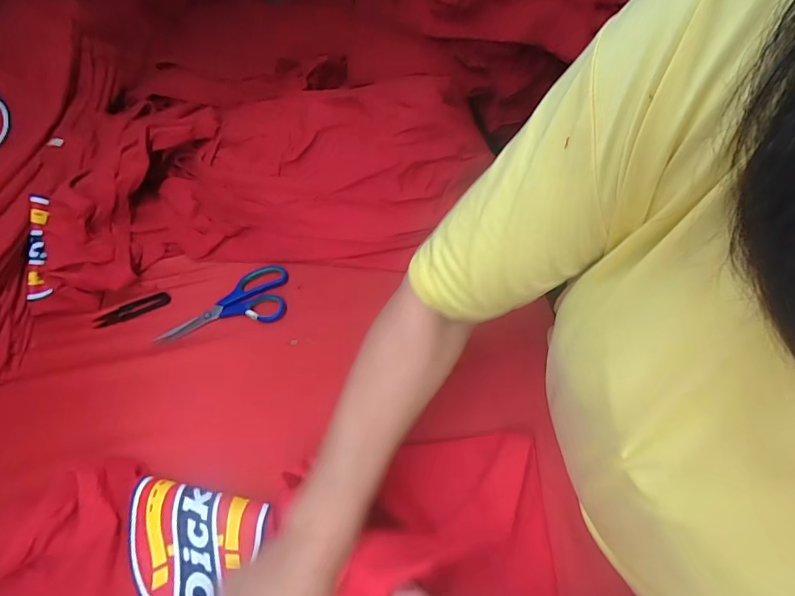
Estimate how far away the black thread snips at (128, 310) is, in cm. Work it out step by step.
Edges: (95, 324), (170, 296)
Actual size across the view: about 10.6 cm
Size in the image = sqrt((170 - 95)^2 + (324 - 296)^2) = 80 px
Focal length: about 410 px
Distance = focal length * actual size / size in the image = 410 * 10.6 / 80 = 54.3 cm
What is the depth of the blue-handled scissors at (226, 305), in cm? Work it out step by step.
Edges: (156, 339), (285, 314)
Actual size across the view: about 17.0 cm
Size in the image = sqrt((285 - 156)^2 + (339 - 314)^2) = 131 px
Distance = focal length * actual size / size in the image = 410 * 17.0 / 131 = 53.2 cm
